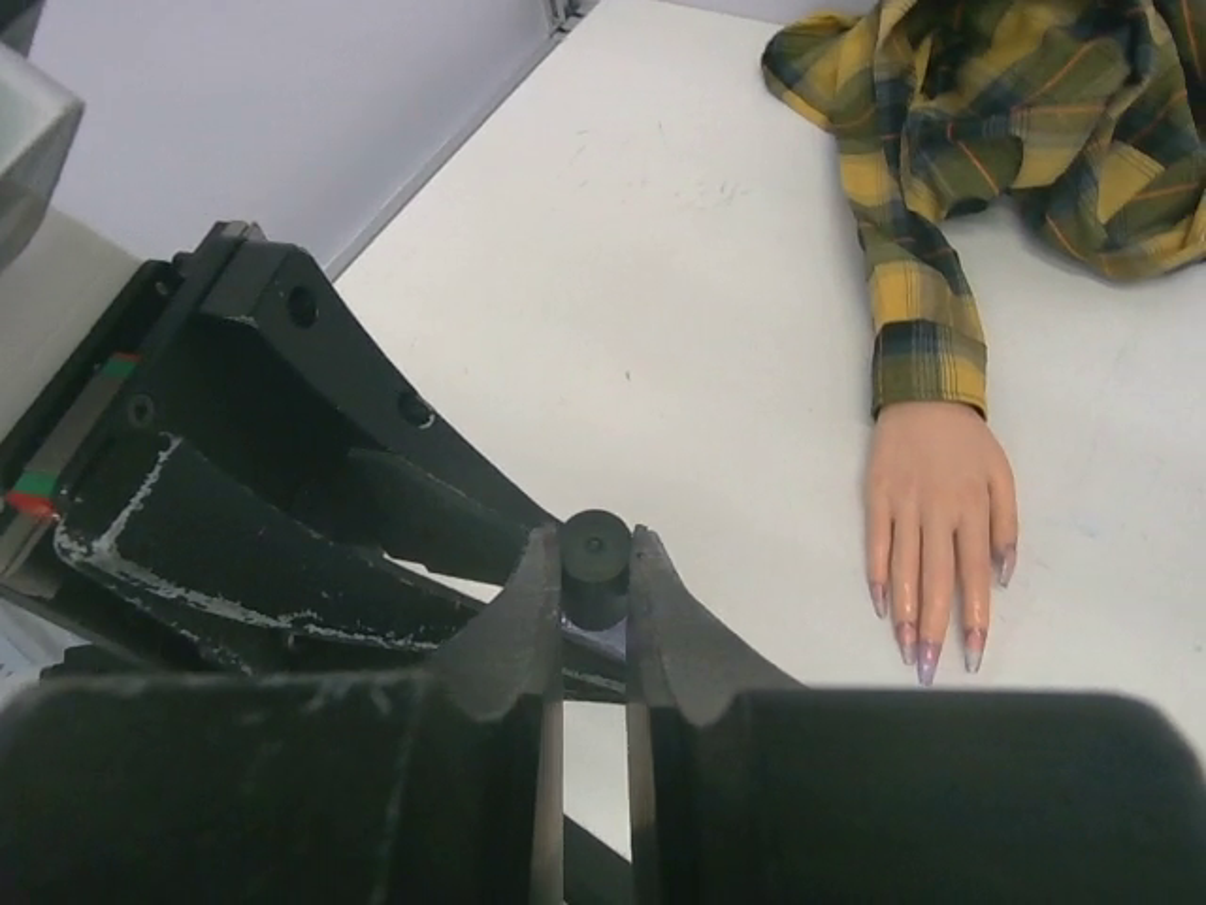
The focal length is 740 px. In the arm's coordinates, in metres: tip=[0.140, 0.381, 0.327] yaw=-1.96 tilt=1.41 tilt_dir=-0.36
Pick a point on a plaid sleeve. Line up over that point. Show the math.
Plaid sleeve: pixel (931, 357)
Spot straight below the gripper: (598, 548)
Gap right in the picture ≈ 0.165 m
Gap up in the picture ≈ 0.231 m
Picture right, in the arm's axes = (cos(yaw), sin(yaw)) = (cos(-1.96), sin(-1.96)) = (-0.379, -0.925)
Picture up, in the arm's axes = (-sin(yaw), cos(yaw)) = (0.925, -0.379)
Move = gap right × picture right + gap up × picture up = 0.165 × (-0.379, -0.925) + 0.231 × (0.925, -0.379) = (0.151, -0.240) m
New position = tip + move = (0.140, 0.381) + (0.151, -0.240) = (0.291, 0.141) m
Length of the move = √(0.151² + (-0.240)²) = 0.284 m
Lined up already (within 0.02 m)? 0.284 ≥ 0.02, so no
